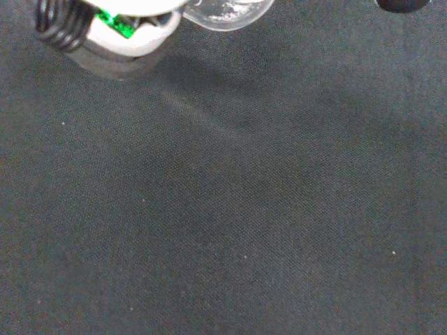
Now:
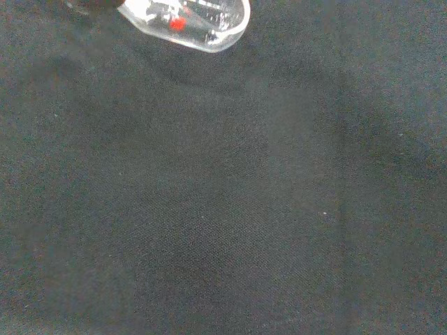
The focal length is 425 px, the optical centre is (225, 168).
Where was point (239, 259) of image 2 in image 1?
[289, 310]
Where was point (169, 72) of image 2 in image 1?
[201, 67]
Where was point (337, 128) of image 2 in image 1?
[406, 142]
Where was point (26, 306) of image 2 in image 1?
out of view
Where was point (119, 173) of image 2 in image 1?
[141, 198]
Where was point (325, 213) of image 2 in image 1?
[392, 251]
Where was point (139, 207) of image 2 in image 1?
[165, 242]
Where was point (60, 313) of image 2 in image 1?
out of view
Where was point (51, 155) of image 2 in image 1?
[55, 174]
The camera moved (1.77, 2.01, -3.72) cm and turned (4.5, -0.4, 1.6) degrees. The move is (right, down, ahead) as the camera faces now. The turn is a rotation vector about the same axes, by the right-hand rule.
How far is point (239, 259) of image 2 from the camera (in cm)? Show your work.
In image 1: (289, 310)
Lens distortion: small
With the camera's turn undone = (289, 310) rotated by (-4.5, 0.4, -1.6) degrees = (299, 346)
Disparity in y = 346 - 259 = 87 px
Pixels from centre = 346 - 168 = 178 px
Depth = (focal length × move down - pixels from centre × move ahead) / disparity = (425 × 2.01 - 178 × (-3.72)) / 87 = (854.25 - (-662.16)) / 87 = 1516.41 / 87 = 17.4 cm
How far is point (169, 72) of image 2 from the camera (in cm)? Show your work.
In image 1: (201, 67)
Lens distortion: small
With the camera's turn undone = (201, 67) rotated by (-4.5, 0.4, -1.6) degrees = (202, 102)
Disparity in x = 202 - 169 = 33 px
Pixels from centre = 202 - 225 = -23 px
Depth = (focal length × move right - pixels from centre × move ahead) / disparity = (425 × 1.77 - (-23) × (-3.72)) / 33 = (752.25 - 85.56) / 33 = 666.69 / 33 = 20.2 cm
